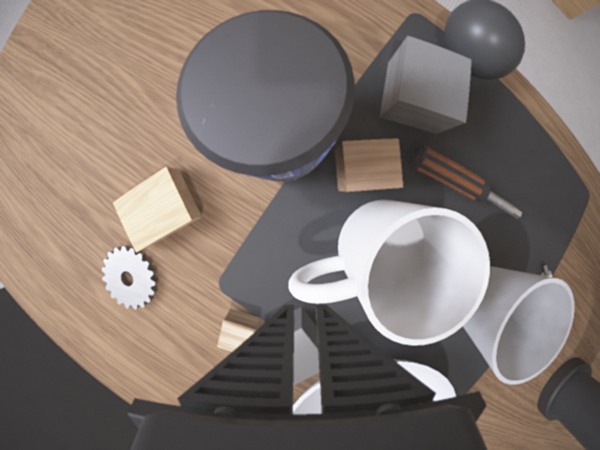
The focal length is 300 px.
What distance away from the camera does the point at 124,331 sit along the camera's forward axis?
0.788ft

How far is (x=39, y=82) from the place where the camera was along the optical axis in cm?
20.9

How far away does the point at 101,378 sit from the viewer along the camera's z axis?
24.9 centimetres

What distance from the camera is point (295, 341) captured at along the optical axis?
0.640ft

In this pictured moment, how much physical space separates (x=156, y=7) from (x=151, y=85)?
8.2 centimetres

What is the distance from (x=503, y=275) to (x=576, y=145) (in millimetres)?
190

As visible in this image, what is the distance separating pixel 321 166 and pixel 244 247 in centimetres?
8.4

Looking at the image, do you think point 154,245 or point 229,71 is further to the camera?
point 154,245

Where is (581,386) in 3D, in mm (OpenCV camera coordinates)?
(330, 189, 204)

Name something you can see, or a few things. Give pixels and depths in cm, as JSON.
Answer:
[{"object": "cube", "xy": [236, 329], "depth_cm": 20.9}, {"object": "block", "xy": [368, 165], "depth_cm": 17.6}, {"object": "can", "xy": [265, 94], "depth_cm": 10.7}, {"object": "cup", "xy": [526, 324], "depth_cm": 18.8}, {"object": "mug", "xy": [405, 271], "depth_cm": 22.4}, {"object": "screwdriver", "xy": [458, 178], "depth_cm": 20.0}]

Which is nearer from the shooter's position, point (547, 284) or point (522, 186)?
point (547, 284)

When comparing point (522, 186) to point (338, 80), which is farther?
point (522, 186)

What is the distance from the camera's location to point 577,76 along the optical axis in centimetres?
86.8

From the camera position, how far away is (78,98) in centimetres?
21.3

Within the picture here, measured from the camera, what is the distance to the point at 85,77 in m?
0.211

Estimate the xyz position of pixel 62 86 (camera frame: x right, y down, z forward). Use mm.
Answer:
(-236, -137, 211)

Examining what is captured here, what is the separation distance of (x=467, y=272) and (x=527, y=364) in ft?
0.349

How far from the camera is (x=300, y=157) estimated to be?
4.37 inches
